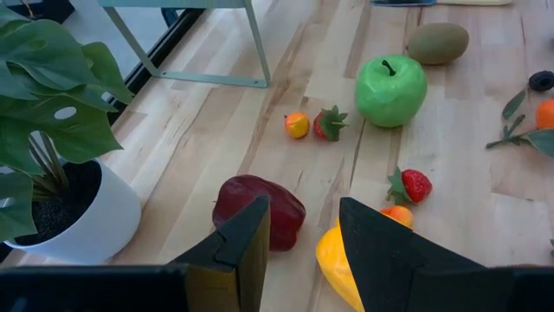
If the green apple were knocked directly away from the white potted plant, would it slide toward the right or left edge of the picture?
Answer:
right
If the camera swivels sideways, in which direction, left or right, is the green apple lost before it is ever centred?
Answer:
left
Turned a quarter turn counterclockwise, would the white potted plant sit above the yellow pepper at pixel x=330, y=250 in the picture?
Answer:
no
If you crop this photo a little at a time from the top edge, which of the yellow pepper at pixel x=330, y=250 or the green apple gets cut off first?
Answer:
the green apple
